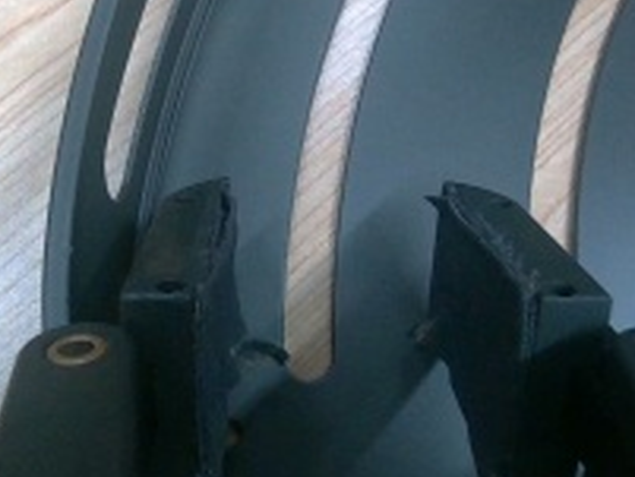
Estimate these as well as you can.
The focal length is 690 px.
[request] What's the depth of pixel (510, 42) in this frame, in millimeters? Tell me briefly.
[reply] Looking through the camera, pixel (510, 42) is about 113mm away.
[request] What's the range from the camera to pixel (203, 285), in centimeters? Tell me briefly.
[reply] The range from the camera to pixel (203, 285) is 7cm.
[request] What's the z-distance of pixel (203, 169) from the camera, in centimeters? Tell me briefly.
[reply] Relative to the camera, pixel (203, 169) sits at a depth of 10cm.
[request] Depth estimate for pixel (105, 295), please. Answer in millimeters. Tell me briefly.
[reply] From the lens, pixel (105, 295) is about 89mm away.
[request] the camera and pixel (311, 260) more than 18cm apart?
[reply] Nope
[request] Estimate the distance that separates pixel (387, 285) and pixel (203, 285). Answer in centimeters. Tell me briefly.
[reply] Straight-line distance, pixel (387, 285) to pixel (203, 285): 4cm.
